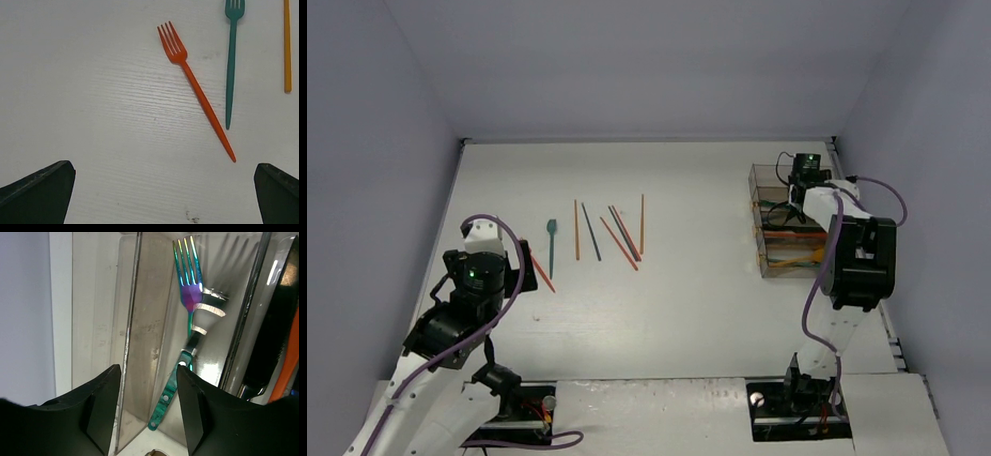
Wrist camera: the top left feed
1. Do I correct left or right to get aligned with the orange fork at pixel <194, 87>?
right
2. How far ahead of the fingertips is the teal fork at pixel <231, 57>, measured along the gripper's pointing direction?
about 21.7 centimetres
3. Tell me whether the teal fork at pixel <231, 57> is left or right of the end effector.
right
